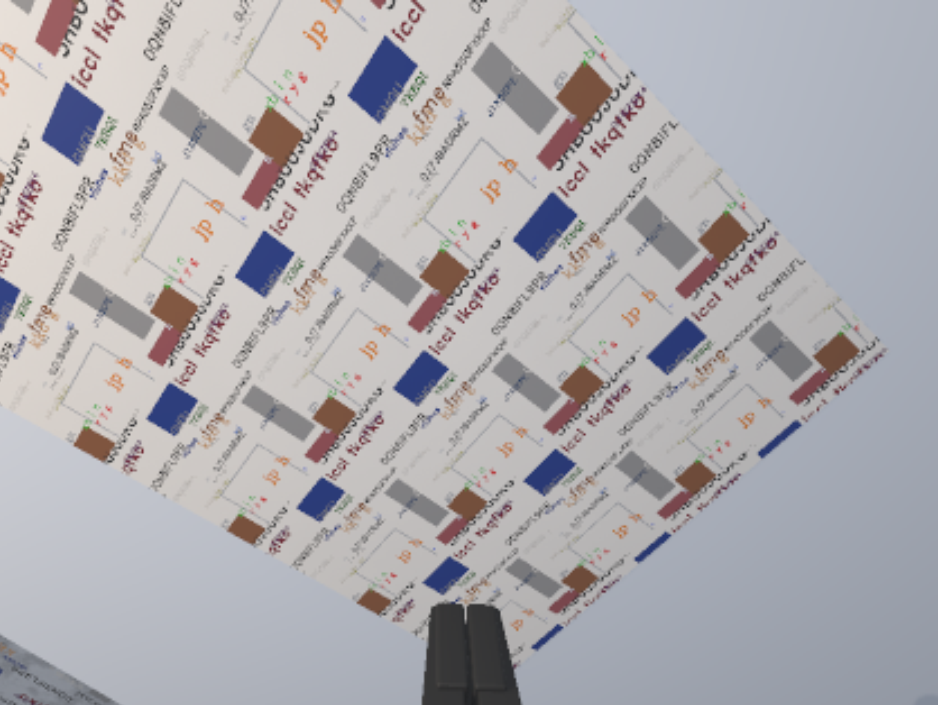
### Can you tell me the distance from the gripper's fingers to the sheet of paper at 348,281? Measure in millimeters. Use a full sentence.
The distance separating the sheet of paper at 348,281 from the fingertips is 114 millimeters.

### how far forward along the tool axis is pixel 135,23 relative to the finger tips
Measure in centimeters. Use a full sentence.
The approach-axis offset between the TCP and pixel 135,23 is 8 centimeters.

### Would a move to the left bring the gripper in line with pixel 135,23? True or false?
True

